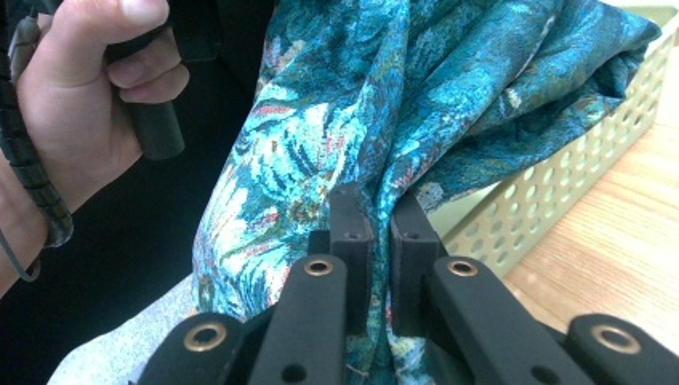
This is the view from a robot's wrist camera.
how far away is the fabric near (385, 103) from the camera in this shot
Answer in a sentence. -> Measured from the camera, the fabric near (385, 103) is 9.8 centimetres away.
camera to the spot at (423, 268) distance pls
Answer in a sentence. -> The spot at (423, 268) lies at roughly 8.0 centimetres from the camera.
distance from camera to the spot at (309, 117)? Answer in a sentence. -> The range from the camera to the spot at (309, 117) is 14.4 centimetres.
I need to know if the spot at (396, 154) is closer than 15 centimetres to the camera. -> Yes.
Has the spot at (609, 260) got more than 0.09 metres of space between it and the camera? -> Yes.
